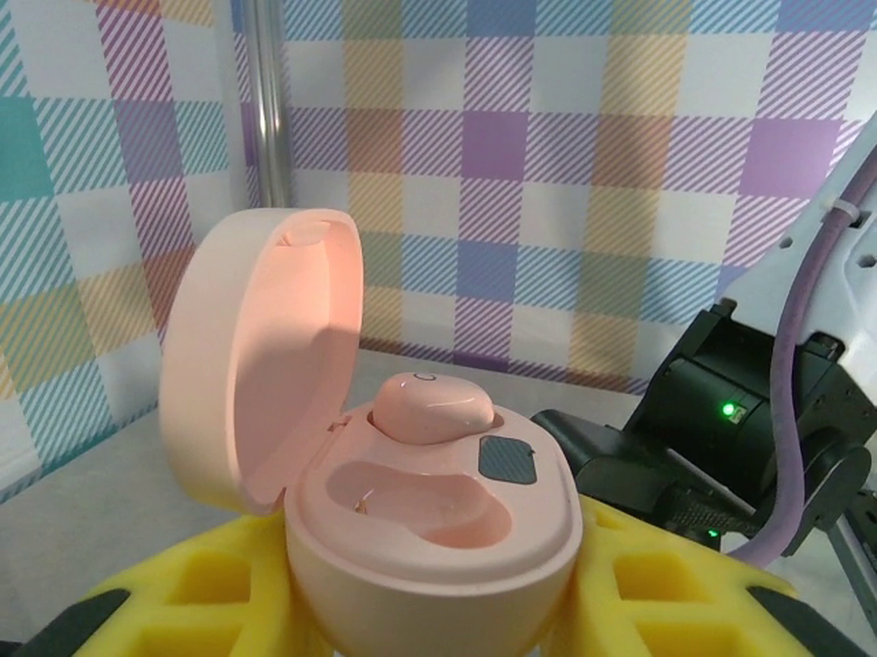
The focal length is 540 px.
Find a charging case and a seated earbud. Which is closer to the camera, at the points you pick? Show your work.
Charging case: pixel (428, 550), depth ≈ 5.7 cm
Seated earbud: pixel (421, 409), depth ≈ 8.6 cm
Compare the depths: 5.7 < 8.6
Closer: charging case
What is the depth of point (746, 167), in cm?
64.1
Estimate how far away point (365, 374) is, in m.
0.735
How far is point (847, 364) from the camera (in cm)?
20.3
